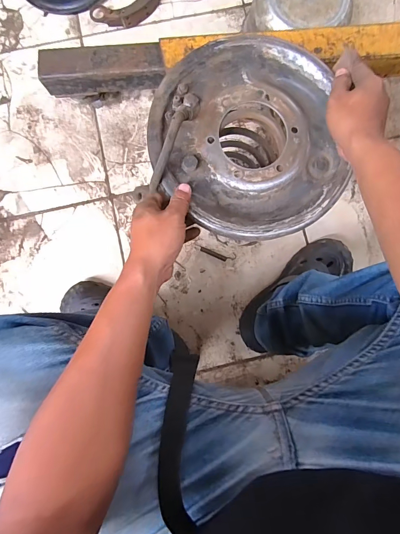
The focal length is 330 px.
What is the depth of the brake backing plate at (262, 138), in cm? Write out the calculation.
Edge pixels: (249, 34), (249, 242)
Physical span ~ 26.8 cm
Apparent span = 242 - 34 = 208 px
Distance = focal length * physical span / apparent span = 330 * 26.8 / 208 = 42.5 cm
